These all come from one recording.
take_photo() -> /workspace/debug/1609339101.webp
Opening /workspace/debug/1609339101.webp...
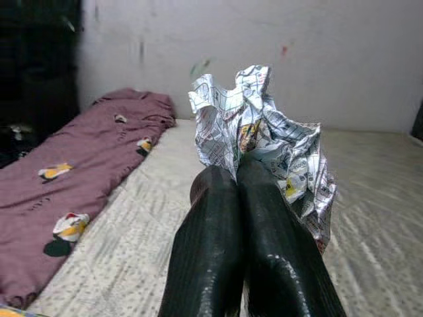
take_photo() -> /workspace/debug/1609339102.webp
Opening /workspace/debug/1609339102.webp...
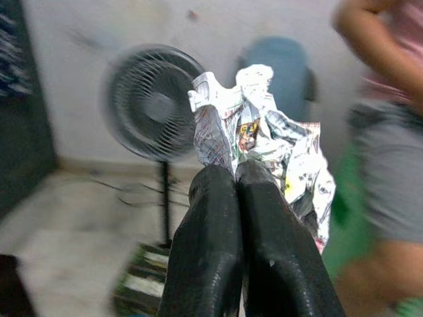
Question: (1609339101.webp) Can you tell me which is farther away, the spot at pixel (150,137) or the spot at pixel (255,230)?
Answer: The spot at pixel (150,137).

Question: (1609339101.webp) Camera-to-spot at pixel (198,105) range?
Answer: 11.2 centimeters.

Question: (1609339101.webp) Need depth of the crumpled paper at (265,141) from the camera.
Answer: 11.7 centimeters.

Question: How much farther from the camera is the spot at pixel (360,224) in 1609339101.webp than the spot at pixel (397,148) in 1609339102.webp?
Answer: 11.9 centimeters.

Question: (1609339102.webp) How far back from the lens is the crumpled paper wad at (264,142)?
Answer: 11.7 centimeters.

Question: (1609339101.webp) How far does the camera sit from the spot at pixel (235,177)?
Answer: 9.6 centimeters.

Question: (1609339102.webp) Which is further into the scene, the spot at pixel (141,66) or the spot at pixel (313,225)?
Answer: The spot at pixel (141,66).

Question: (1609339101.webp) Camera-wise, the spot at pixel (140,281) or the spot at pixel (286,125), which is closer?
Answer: The spot at pixel (286,125).

